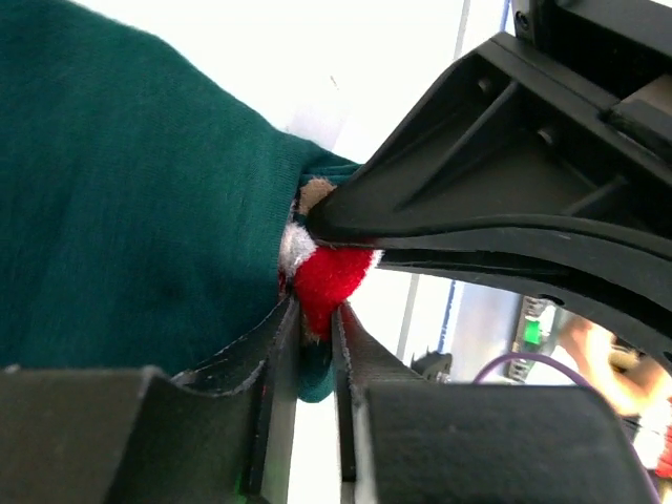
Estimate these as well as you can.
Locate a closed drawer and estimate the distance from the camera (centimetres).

I'd need a view that shows the closed drawer, and this one doesn't.

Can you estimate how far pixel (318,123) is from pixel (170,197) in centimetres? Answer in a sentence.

The direct distance between pixel (170,197) and pixel (318,123) works out to 7.7 cm.

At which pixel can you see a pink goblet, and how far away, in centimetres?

I can't spot any pink goblet.

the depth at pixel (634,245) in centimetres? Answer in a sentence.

The distance between the camera and pixel (634,245) comes out to 8.0 cm.

